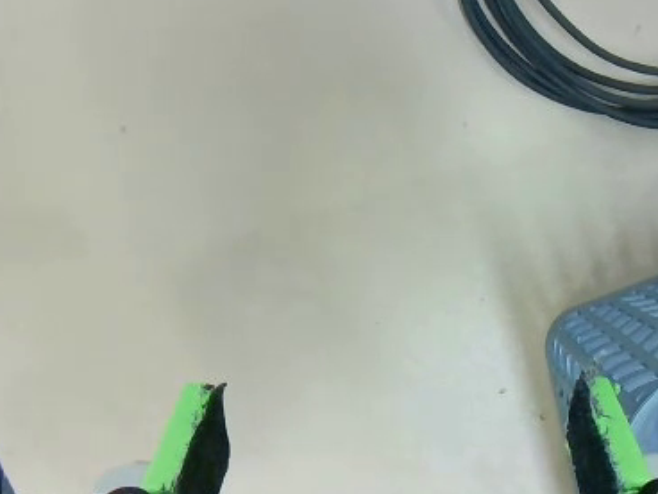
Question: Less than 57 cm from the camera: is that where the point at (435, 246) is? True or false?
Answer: true

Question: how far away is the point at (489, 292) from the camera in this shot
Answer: The camera depth at the point at (489, 292) is 29.6 cm.

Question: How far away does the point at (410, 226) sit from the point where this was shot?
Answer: The point at (410, 226) appears at a camera distance of 29.3 cm.

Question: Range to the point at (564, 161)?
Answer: The camera depth at the point at (564, 161) is 28.5 cm.

